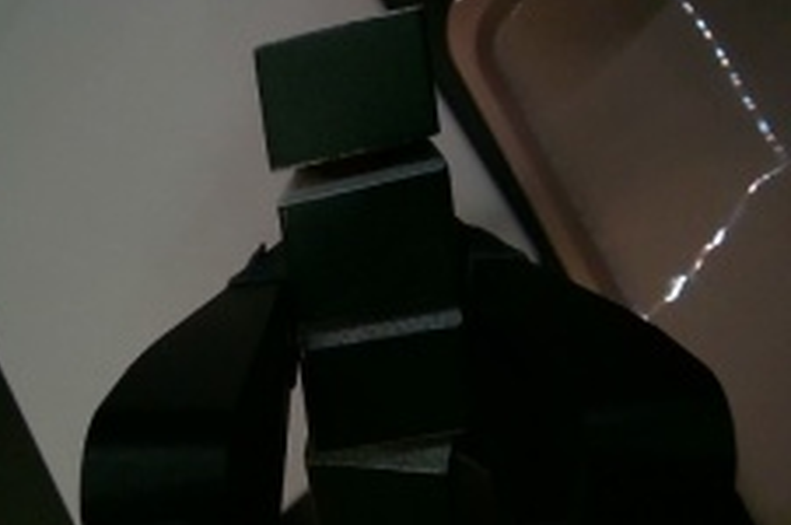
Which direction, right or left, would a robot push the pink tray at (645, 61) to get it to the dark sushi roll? left
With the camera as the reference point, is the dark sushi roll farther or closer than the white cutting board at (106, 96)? closer
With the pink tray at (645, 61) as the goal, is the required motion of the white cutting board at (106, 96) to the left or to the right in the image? right
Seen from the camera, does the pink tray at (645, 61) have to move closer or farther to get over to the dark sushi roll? closer
